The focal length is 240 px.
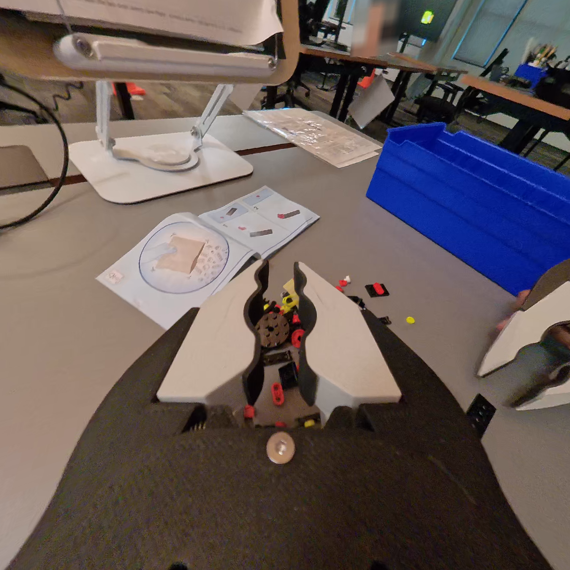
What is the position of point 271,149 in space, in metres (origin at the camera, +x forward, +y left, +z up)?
(0.470, 0.026, 0.266)

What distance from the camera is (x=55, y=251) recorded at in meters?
0.225

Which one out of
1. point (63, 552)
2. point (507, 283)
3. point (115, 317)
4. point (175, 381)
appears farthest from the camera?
point (507, 283)

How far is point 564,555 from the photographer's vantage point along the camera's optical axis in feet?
0.506

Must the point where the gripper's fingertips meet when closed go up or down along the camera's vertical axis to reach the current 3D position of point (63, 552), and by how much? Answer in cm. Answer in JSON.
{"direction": "down", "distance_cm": 5.7}

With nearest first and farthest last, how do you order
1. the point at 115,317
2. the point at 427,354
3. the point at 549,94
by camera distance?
the point at 115,317, the point at 427,354, the point at 549,94

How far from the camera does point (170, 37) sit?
21.7 cm

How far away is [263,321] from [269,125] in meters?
0.519

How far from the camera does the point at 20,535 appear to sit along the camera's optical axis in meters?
0.118

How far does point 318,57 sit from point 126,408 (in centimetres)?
268.7

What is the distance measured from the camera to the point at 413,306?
0.896ft

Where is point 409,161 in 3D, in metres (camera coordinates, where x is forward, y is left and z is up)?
(0.339, -0.176, 0.176)

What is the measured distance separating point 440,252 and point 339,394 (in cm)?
37.0

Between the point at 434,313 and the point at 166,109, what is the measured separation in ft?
9.313

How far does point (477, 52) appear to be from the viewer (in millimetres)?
4714

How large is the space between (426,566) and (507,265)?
15.30 inches

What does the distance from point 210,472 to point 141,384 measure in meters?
0.034

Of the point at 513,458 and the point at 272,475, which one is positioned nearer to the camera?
the point at 272,475

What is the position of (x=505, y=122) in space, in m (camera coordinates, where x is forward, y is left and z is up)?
(4.445, -4.092, 3.021)

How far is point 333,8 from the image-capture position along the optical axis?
3318 millimetres

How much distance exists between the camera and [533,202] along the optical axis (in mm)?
409

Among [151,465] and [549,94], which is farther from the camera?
[549,94]

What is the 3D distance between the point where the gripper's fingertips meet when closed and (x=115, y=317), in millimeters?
153

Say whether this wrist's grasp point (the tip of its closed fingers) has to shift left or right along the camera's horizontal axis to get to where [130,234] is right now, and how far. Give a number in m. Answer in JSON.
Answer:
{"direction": "left", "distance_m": 0.167}

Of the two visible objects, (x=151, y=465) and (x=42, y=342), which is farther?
(x=42, y=342)

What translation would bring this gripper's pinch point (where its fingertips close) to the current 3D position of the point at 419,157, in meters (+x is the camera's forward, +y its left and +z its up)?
(0.175, -0.184, 0.160)

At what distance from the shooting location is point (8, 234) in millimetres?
227
